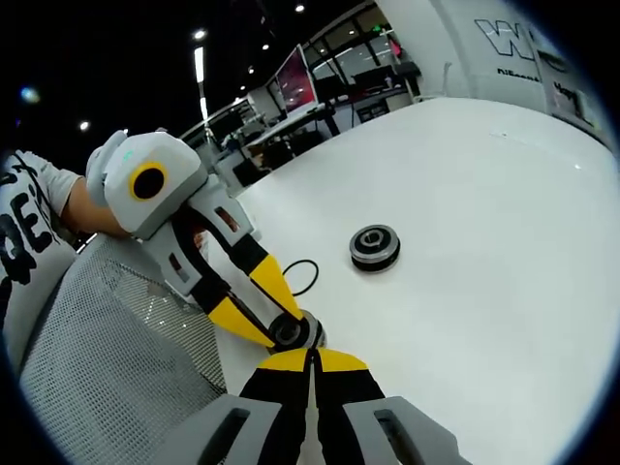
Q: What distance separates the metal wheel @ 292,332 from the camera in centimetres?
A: 13.0 centimetres
